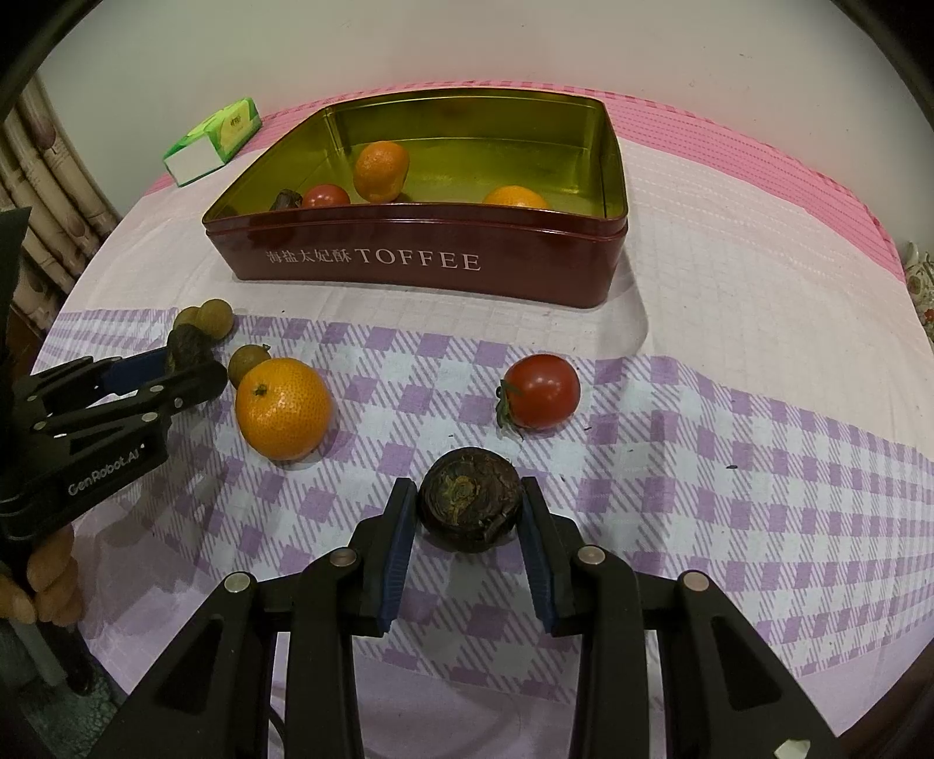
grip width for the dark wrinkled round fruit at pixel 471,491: 3.2 centimeters.
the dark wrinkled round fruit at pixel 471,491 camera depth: 10.7 centimeters.
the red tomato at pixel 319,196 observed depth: 18.3 centimeters.
